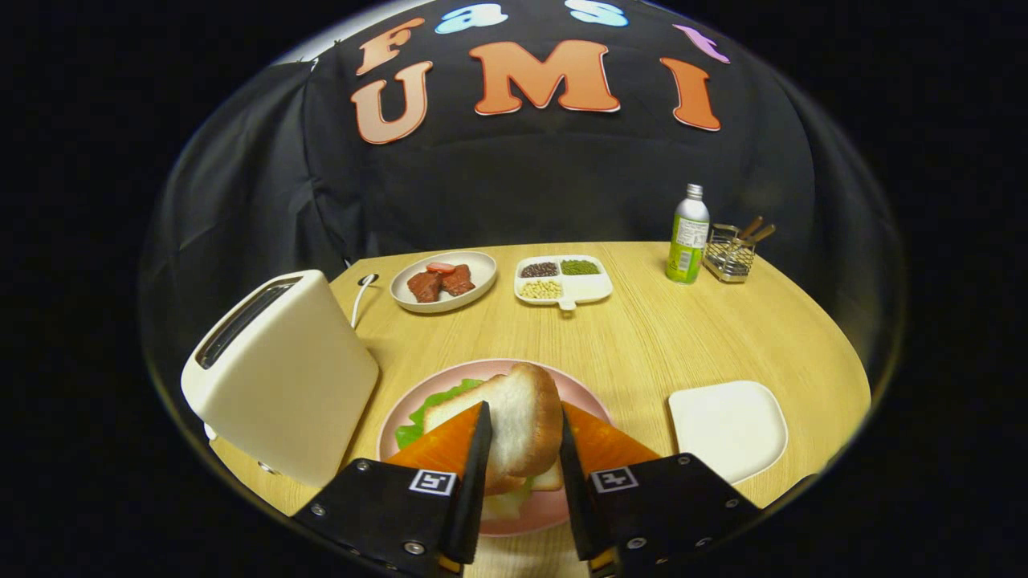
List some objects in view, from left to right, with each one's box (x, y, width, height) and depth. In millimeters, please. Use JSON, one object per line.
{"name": "white divided plate", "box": [390, 251, 106, 62], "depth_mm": 534}
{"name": "green lettuce leaf", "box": [395, 379, 88, 71], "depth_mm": 195}
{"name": "brown meat piece", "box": [407, 271, 36, 32], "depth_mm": 447}
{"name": "brown meat piece", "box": [442, 264, 33, 32], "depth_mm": 472}
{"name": "white divided plate", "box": [514, 254, 99, 57], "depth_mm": 436}
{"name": "green bottle", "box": [666, 184, 44, 101], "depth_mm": 368}
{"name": "metal wire basket", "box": [703, 224, 53, 59], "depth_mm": 401}

